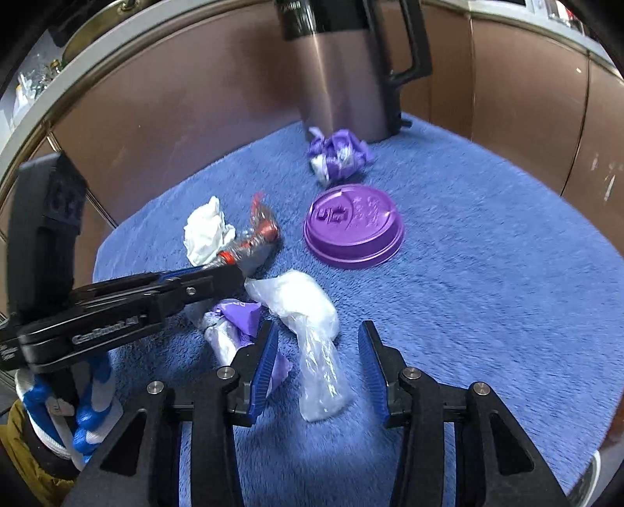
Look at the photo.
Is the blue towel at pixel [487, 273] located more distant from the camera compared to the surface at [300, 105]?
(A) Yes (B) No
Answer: (B) No
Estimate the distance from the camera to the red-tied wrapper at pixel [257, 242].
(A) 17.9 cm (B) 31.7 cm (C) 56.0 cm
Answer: (A) 17.9 cm
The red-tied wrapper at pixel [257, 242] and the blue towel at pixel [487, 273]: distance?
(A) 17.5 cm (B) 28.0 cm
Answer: (A) 17.5 cm
